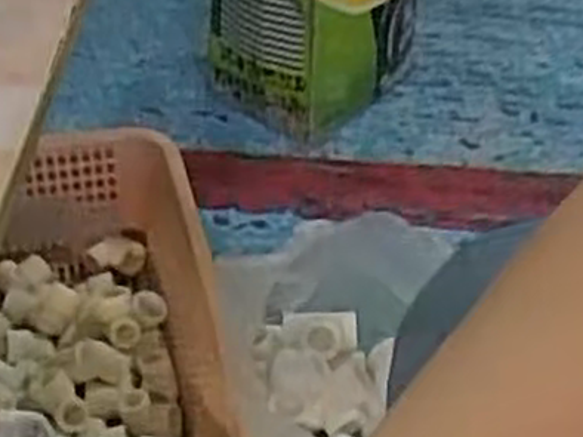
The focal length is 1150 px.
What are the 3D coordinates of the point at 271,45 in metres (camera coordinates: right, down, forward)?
(-0.023, -0.190, 1.278)

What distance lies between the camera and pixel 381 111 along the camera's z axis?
1361 millimetres

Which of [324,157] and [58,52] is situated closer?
[58,52]

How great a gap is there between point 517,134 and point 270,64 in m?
0.29

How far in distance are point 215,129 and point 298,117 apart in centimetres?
11.2

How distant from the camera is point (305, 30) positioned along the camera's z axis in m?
1.24

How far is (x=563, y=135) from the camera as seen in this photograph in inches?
52.88

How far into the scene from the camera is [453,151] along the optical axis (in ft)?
4.36

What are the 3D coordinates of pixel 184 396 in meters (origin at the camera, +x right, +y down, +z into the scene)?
(-0.094, 0.156, 1.000)

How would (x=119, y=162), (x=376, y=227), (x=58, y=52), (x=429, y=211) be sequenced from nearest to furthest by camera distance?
(x=58, y=52), (x=376, y=227), (x=119, y=162), (x=429, y=211)

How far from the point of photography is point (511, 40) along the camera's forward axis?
1.50 metres

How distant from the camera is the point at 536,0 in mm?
1553

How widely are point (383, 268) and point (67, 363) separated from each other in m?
0.28

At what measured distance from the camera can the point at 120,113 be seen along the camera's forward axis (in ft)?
4.58

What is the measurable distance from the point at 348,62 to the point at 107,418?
1.682 feet

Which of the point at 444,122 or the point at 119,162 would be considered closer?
the point at 119,162

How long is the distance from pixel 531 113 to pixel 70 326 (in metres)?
0.62

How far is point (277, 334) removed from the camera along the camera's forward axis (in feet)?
3.31

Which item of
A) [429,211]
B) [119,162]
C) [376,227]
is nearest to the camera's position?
[376,227]

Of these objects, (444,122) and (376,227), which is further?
(444,122)

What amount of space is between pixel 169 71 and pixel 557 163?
0.47m

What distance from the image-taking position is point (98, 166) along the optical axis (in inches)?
44.19

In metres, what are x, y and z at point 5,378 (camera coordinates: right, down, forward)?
(-0.252, 0.141, 0.987)
